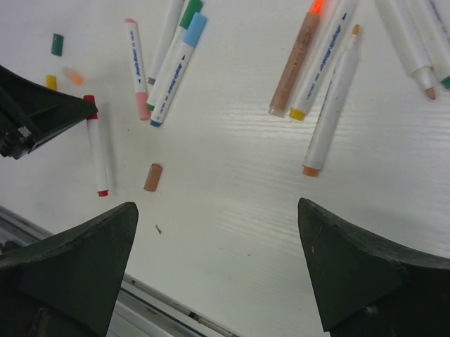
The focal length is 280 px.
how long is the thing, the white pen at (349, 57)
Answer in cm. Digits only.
11

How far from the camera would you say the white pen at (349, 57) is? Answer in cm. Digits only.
20

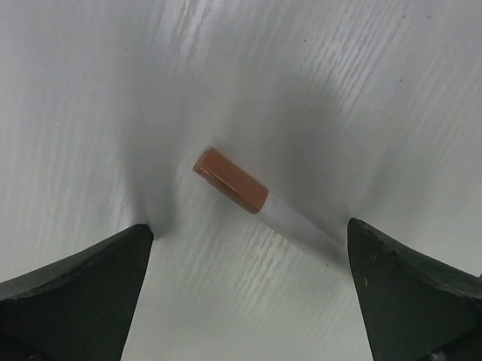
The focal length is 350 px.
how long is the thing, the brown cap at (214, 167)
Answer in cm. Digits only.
3

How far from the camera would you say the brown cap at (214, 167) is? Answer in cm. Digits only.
14

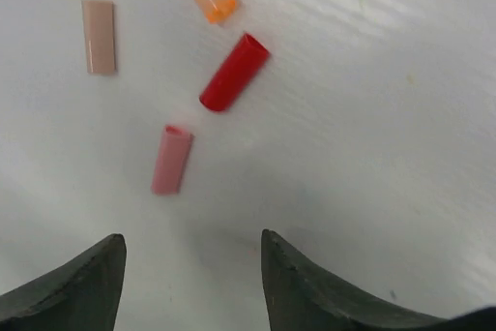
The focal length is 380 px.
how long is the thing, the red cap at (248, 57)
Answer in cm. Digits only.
3

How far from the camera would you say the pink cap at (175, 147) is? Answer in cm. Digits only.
17

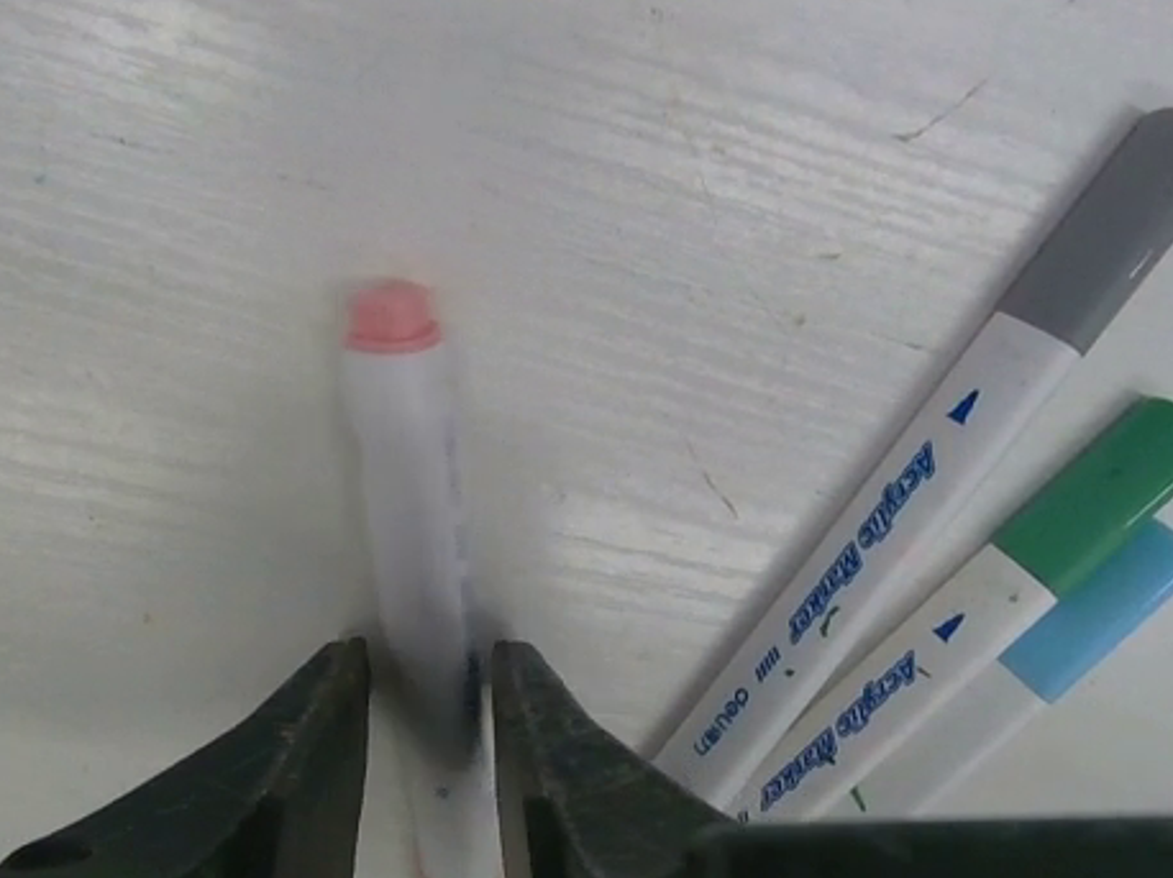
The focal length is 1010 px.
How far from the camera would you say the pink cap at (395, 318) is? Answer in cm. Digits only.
13

